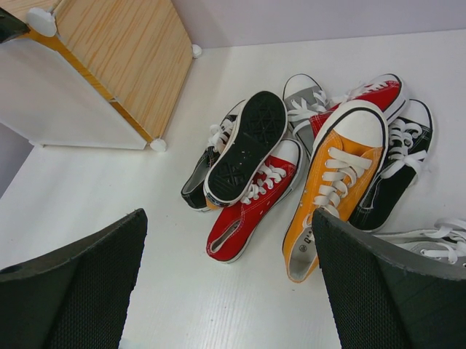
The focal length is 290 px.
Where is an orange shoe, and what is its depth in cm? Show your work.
Position in the image: (350, 143)
Edge pixels: (285, 260), (375, 105)
Span in pixels = sqrt((375 - 285)^2 + (260 - 105)^2) = 179 px
True span: about 23.0 cm
Distance from the camera = focal length * true span / span in pixels = 290 * 23.0 / 179 = 37.3 cm
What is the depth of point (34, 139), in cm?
76.5
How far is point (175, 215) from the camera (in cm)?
55.4
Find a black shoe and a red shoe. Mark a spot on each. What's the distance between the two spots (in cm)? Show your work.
Black shoe: at (259, 130), depth: about 49.1 cm
Red shoe: at (277, 177), depth: about 46.7 cm
Gap in the image plane: about 8.6 cm
Depth gap = 49.1 - 46.7 = 2.4 cm
Distance = sqrt(gap in the image plane^2 + depth gap^2) = sqrt(8.6^2 + 2.4^2) = 8.9 cm
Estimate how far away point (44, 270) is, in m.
0.07
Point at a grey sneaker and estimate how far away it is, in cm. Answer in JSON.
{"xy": [304, 98], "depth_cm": 53.1}
